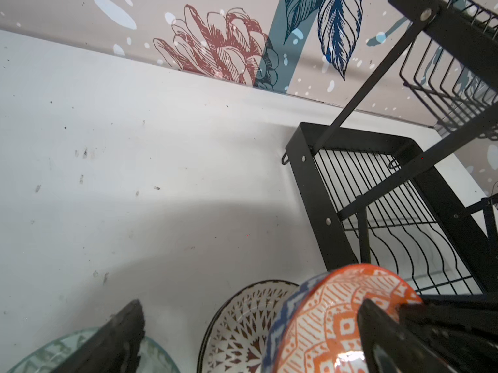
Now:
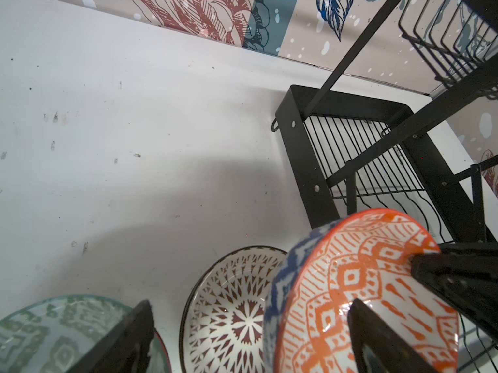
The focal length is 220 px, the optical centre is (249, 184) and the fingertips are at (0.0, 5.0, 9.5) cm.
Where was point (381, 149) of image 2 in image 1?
[391, 186]
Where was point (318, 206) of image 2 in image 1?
[330, 239]
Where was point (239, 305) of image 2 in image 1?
[254, 341]
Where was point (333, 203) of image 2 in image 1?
[345, 236]
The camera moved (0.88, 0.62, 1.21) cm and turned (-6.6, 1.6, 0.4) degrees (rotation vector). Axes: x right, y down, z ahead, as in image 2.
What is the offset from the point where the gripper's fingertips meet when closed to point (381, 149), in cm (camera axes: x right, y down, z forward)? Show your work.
Same point in image 1: (391, 186)
Lens distortion: small, but non-square pixels can throw off triangulation
Estimated depth: about 19.3 cm
Right of the camera: about 11.7 cm
Down from the camera: about -2.9 cm
From the fingertips = (right, down, depth) - fingertips = (11.7, -2.9, 19.3) - (0.0, 5.0, 9.5) = (11.7, -7.9, 9.8) cm
Between the fingers? no
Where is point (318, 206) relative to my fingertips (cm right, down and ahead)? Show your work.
Same point in image 1: (330, 239)
Lens distortion: small
With the camera's turn undone = (330, 239) rotated by (6.6, -1.6, -0.4) degrees = (322, 212)
Parallax in y = 212 - 206 = 6 px, too small to triangulate
Estimated depth: about 26.4 cm
Right of the camera = (x - centre x) * depth / focal length = (318 - 249) * 26.4 / 220 = 8.3 cm
Down from the camera = (y - centre y) * depth / focal length = (206 - 184) * 26.4 / 220 = 2.6 cm
From the fingertips = (right, down, depth) - fingertips = (8.3, 2.6, 26.4) - (0.0, 5.0, 9.5) = (8.3, -2.4, 16.9) cm
Between the fingers? no
